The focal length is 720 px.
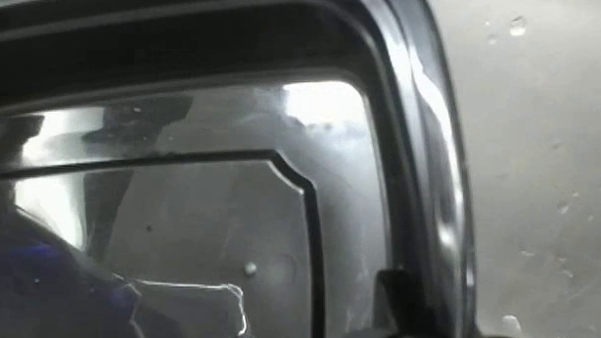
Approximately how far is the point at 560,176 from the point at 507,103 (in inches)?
1.50

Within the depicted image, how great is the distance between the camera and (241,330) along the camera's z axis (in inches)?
9.41

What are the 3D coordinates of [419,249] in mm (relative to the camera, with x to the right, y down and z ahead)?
(25, 17, 149)

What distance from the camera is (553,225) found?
29.1 centimetres

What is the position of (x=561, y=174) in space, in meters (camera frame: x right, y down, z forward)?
(0.102, 0.003, 0.284)

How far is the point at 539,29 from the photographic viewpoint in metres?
0.267

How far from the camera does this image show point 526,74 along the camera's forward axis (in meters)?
0.272

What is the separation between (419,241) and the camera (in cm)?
14.9

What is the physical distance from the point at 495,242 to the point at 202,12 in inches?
6.68

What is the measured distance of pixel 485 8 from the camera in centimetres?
26.4

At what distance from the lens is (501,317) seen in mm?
304

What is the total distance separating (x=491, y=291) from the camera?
0.986 ft

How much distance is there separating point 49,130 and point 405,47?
0.484 feet

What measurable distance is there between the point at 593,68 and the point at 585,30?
1.4 centimetres

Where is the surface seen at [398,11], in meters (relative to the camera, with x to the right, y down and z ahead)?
(0.020, -0.032, 0.151)

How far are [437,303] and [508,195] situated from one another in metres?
0.153

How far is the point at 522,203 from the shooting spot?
0.944 ft

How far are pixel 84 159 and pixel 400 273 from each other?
0.132 m
